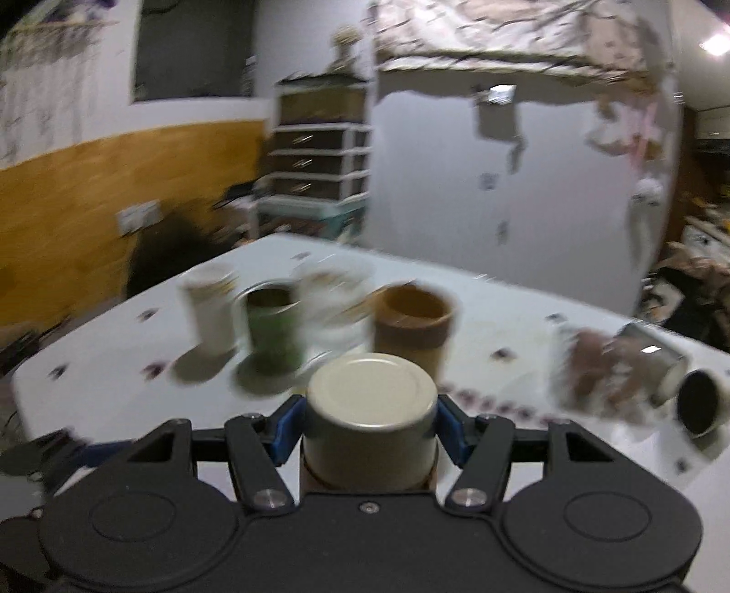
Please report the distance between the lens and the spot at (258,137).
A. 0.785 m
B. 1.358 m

B.

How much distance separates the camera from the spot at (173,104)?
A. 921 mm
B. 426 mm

A.

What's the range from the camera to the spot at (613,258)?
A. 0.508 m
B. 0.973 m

B.

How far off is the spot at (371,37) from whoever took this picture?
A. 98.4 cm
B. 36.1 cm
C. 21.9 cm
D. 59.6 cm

A.

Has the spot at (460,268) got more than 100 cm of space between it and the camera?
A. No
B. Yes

B.

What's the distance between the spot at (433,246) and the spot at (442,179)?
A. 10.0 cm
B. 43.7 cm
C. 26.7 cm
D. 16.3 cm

C.

